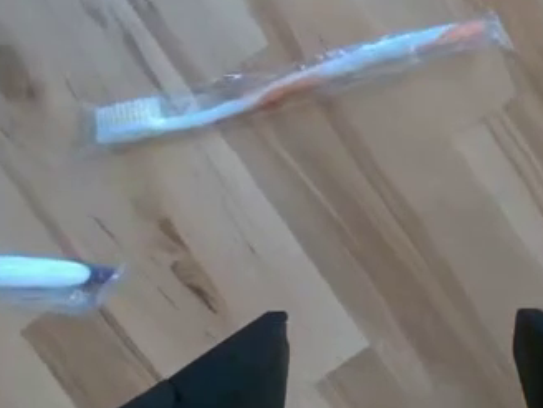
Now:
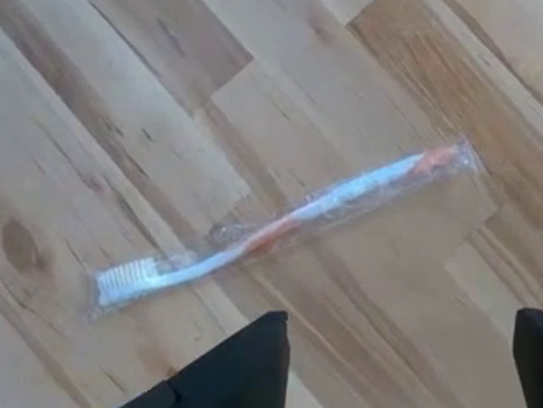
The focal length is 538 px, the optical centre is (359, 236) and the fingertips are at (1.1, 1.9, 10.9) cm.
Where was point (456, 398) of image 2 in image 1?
[455, 278]
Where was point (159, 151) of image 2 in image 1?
out of view
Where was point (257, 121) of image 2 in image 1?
out of view
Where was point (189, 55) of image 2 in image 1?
out of view
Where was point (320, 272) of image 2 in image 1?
[330, 135]
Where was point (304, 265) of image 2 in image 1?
[315, 125]
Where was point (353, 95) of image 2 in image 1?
out of view
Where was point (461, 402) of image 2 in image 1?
[459, 282]
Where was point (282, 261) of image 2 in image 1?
[292, 117]
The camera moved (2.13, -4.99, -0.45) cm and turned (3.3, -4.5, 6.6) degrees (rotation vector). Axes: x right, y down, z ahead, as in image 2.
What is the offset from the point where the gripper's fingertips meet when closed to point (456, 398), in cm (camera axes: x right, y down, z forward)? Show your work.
Match in image 1: (455, 278)
Lens distortion: small
Without the rotation = (455, 278) rotated by (-3.3, 4.5, -6.6) degrees = (506, 296)
Disparity in y = 296 - 398 = -102 px
Pixels from centre = 296 - 236 = 60 px
Depth = (focal length · move down - pixels from centre · move ahead) / disparity = (538 · (-4.99) - 60 · (-0.45)) / (-102) = (-2684.62 - (-27)) / (-102) = -2657.62 / (-102) = 26.1 cm
Right of the camera = (x - centre x) · depth / focal length = (456 - 359) · 26.1 / 538 = 4.7 cm
Down from the camera = (y - centre y) · depth / focal length = (398 - 236) · 26.1 / 538 = 7.9 cm
From the fingertips = (right, down, depth) - fingertips = (4.7, 7.9, 26.1) - (1.1, 1.9, 10.9) = (3.6, 6.0, 15.2) cm
Would the fingertips close on that exact spot? no
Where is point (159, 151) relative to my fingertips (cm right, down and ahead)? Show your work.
Match in image 1: out of view, so can't triangulate
Estimated depth ≈ 27.1 cm
Right of the camera = (x - centre x) · depth / focal length = (159 - 359) · 27.1 / 538 = -10.1 cm
Down from the camera = (y - centre y) · depth / focal length = (151 - 236) · 27.1 / 538 = -4.3 cm
From the fingertips = (right, down, depth) - fingertips = (-10.1, -4.3, 27.1) - (1.1, 1.9, 10.9) = (-11.2, -6.2, 16.2) cm
Would the fingertips close on that exact spot? no
